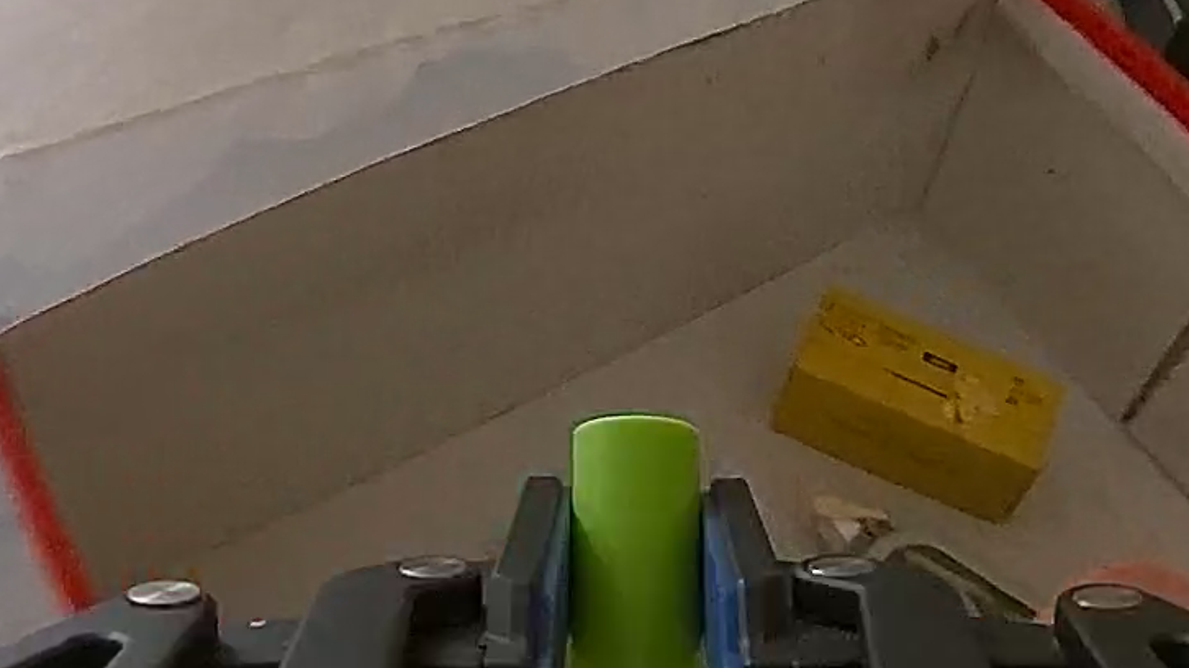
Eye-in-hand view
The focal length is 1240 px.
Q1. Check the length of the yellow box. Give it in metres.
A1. 0.07 metres.

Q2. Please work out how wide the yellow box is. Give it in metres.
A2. 0.04 metres.

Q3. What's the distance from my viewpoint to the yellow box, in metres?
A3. 0.30 metres.

